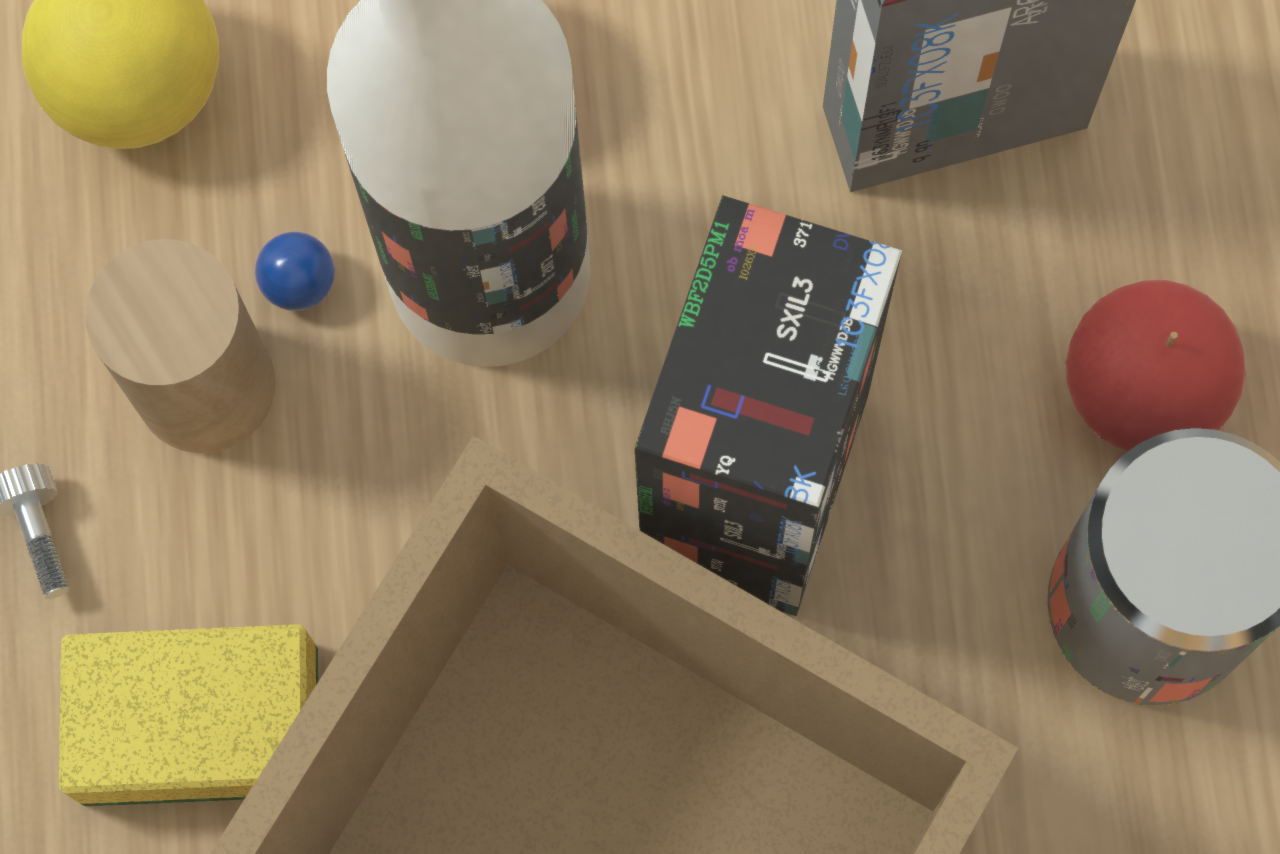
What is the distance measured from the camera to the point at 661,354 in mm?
1022

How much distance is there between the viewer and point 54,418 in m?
1.02

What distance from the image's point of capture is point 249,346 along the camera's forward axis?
0.96 metres

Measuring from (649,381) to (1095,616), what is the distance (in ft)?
0.65

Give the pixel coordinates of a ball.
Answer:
(120, 66)

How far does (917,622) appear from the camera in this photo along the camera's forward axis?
39.10 inches

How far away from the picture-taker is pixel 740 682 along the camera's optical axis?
37.49 inches

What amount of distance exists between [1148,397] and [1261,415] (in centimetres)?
7.4

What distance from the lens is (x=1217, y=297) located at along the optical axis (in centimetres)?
102.5

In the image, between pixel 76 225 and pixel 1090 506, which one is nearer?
pixel 1090 506

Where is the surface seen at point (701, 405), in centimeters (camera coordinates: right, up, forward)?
(1.9, 0.7, 84.4)

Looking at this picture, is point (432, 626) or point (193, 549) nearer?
point (432, 626)

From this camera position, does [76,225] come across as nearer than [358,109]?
No

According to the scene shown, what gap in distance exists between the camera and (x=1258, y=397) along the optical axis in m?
1.01

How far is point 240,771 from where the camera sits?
94.6 cm

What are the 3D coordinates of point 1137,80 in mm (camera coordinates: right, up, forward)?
(189, 132, 1048)

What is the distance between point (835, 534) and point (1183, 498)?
15.4cm

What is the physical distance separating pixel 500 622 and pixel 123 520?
144 mm
